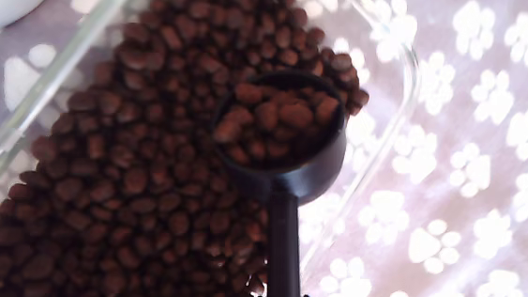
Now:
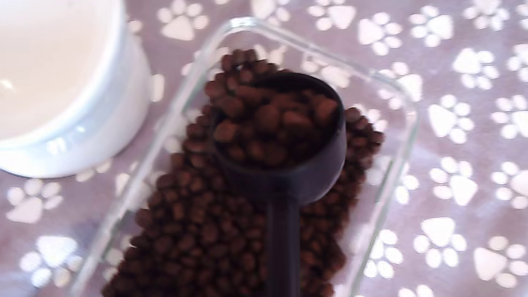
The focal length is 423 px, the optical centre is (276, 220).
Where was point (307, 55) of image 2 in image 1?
out of view
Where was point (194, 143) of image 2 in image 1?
[132, 53]
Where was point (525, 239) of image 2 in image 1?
[463, 228]
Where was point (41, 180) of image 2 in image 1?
out of view
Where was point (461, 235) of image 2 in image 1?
[407, 213]
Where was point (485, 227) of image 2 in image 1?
[430, 209]
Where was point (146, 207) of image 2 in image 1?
[50, 134]
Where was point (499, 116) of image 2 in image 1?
[478, 91]
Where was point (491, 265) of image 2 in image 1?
[425, 248]
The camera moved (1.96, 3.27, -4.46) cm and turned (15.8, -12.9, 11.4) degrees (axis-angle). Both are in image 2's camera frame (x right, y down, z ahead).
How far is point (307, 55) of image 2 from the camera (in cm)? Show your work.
Same point in image 1: out of view, so can't triangulate
Depth by eye ≈ 29.0 cm
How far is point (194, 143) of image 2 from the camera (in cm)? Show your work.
Same point in image 1: (132, 53)
Lens distortion: small
With the camera's turn undone = (132, 53) rotated by (-15.8, 12.9, -11.4) degrees = (222, 201)
Disparity in y = 201 - 143 = 58 px
Pixels from centre = 201 - 220 = -19 px
Depth = (focal length × move down - pixels from centre × move ahead) / disparity = (423 × 3.27 - (-19) × (-4.46)) / 58 = (1383.21 - 84.74) / 58 = 1298.47 / 58 = 22.4 cm
